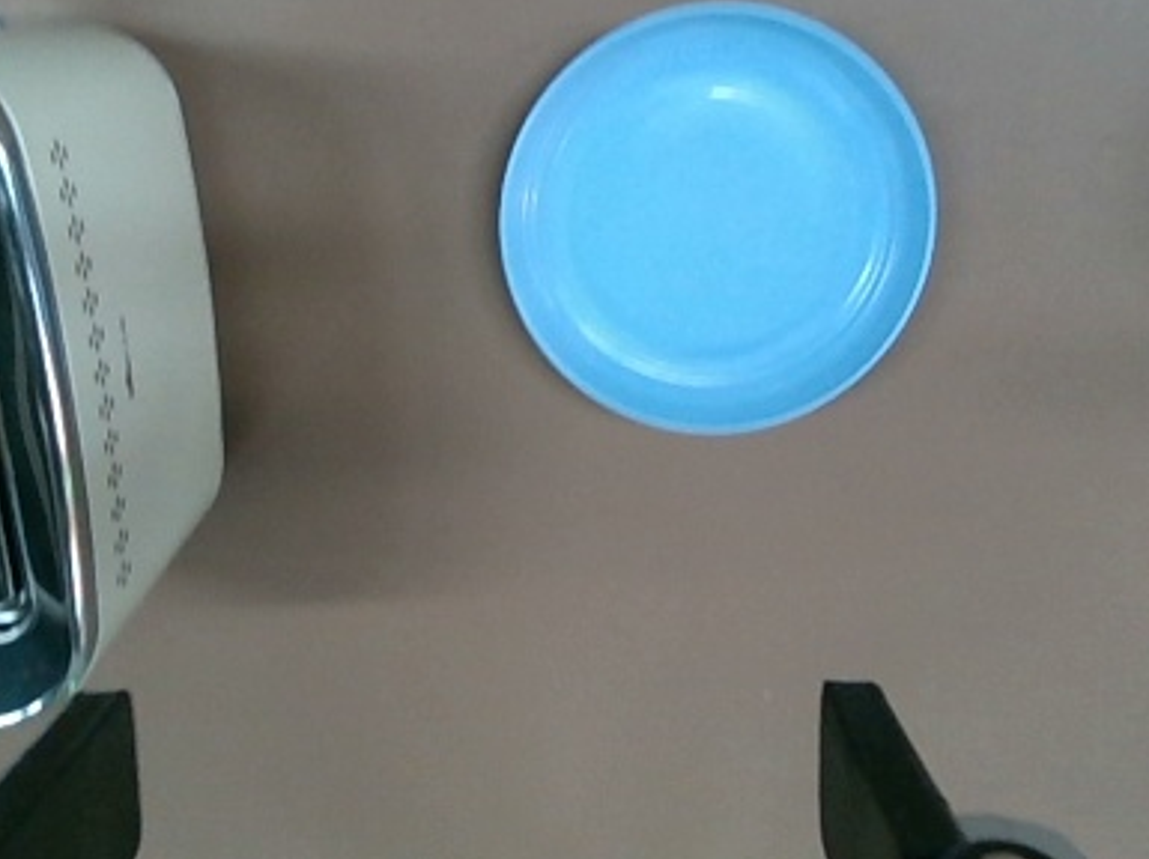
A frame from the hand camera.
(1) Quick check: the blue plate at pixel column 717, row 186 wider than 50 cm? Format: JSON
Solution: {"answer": false}
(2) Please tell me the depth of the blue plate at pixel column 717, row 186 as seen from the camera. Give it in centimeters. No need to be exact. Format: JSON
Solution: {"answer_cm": 54}
